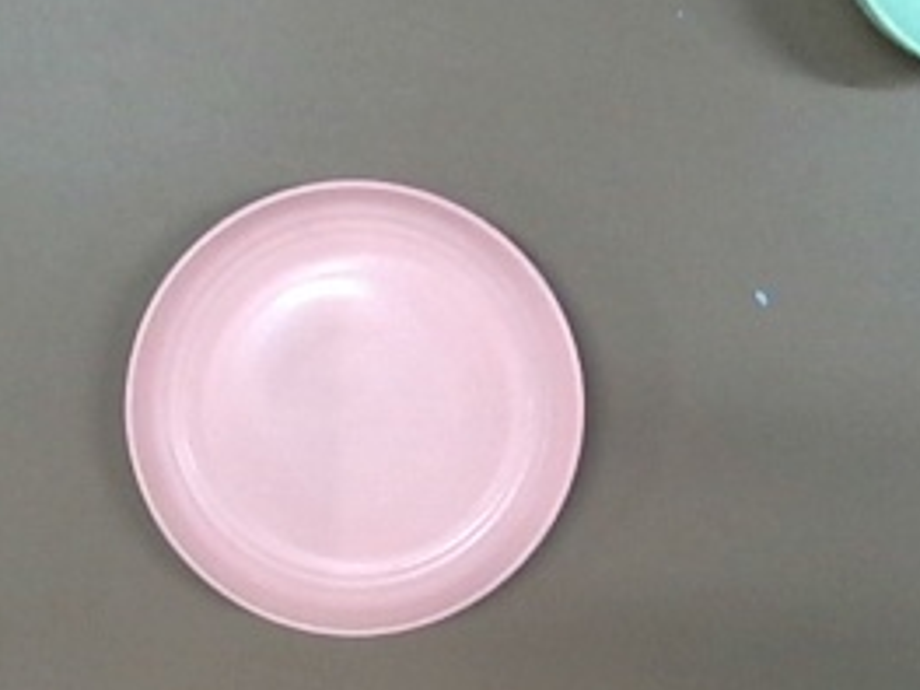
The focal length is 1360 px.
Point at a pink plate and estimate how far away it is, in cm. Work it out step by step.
Pixel: (355, 404)
Opposite edges: (124, 408), (585, 408)
Apparent size = 585 - 124 = 461 px
True size ≈ 20.3 cm
Depth = focal length · true size / apparent size = 1360 · 20.3 / 461 = 59.9 cm
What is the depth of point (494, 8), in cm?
57.4
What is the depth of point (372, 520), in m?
0.618
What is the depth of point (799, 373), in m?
0.602
